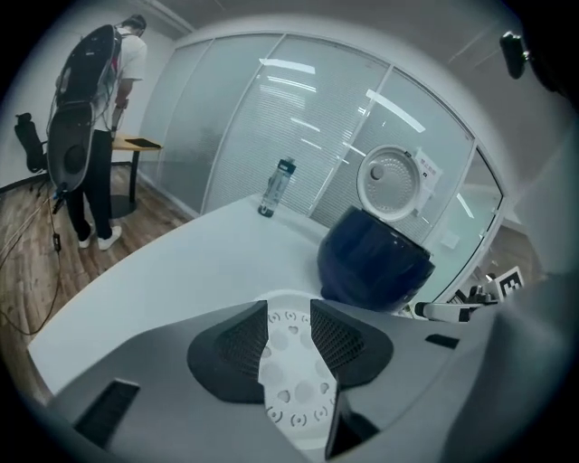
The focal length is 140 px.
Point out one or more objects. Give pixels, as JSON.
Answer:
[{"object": "perforated tray", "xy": [294, 362]}]

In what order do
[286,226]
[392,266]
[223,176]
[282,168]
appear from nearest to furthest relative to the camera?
[392,266] → [282,168] → [286,226] → [223,176]

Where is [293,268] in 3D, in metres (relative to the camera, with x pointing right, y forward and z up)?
(0.014, 0.356, -0.094)

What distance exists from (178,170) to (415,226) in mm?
2683

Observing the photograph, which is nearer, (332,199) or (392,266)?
(392,266)

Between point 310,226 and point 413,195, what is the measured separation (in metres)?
0.503

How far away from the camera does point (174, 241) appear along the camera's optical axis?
0.766ft

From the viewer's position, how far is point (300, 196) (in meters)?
1.152

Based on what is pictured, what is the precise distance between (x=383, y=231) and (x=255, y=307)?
245 mm

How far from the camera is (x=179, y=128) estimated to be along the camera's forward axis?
1.169 metres

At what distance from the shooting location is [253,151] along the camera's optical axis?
3.643 ft

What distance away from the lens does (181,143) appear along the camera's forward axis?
48.40 inches

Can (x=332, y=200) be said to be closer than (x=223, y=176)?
Yes

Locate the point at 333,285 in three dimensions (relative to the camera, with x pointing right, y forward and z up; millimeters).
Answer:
(103, 291, -120)

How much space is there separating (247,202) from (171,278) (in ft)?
1.599

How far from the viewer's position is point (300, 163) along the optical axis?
105.9 cm

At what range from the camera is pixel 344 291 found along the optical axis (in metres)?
0.272

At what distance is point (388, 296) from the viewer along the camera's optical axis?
0.226 meters
